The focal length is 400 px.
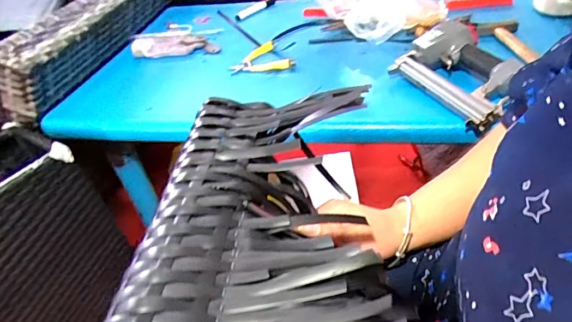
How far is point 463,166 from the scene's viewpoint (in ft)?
1.330

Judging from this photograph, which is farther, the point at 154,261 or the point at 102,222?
the point at 102,222

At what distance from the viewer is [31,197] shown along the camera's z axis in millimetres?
699

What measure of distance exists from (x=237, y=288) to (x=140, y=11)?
1.017m

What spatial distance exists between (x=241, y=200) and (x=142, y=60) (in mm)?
785

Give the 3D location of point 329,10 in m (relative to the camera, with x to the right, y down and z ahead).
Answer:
(0.104, -0.354, 0.949)

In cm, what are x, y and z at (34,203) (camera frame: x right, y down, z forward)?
(-42.8, 7.3, 70.7)

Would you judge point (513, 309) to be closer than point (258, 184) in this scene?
Yes

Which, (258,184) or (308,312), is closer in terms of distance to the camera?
(308,312)

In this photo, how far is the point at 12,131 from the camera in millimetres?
805

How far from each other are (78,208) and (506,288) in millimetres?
771

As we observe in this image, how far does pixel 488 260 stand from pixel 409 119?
45.0cm

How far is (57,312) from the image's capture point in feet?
2.692

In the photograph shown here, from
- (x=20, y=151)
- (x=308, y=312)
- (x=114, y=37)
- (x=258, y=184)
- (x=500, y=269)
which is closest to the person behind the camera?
(x=500, y=269)

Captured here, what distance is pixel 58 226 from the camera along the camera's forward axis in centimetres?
76.0

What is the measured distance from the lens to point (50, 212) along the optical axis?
0.738 meters

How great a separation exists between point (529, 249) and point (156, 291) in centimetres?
20.4

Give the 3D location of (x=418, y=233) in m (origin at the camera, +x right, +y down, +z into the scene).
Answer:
(0.128, 0.070, 0.380)

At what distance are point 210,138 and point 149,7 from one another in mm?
928

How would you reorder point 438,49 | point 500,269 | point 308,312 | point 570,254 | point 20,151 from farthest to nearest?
point 20,151, point 438,49, point 308,312, point 500,269, point 570,254

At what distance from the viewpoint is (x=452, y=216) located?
0.380 m

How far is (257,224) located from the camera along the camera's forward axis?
11.56 inches

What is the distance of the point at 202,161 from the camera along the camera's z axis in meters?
0.324
